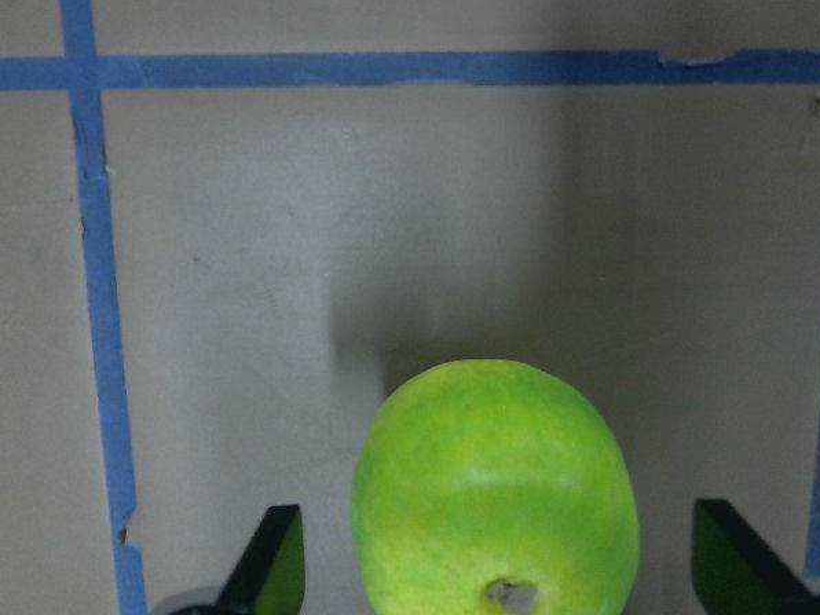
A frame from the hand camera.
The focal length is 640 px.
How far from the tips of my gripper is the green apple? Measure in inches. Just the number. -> 0.6
